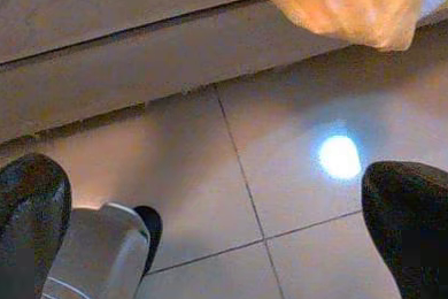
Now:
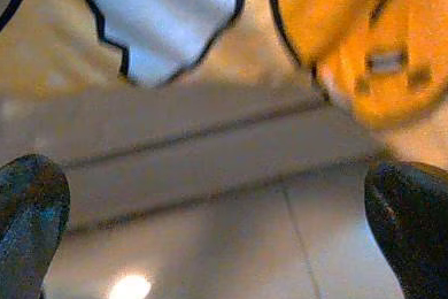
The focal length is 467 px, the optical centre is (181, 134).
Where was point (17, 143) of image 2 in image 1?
out of view
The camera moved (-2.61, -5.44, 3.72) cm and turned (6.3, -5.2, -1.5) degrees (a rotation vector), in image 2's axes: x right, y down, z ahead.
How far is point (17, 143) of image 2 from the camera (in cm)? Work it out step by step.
Match in image 1: out of view, so can't triangulate
Depth ≈ 41.8 cm
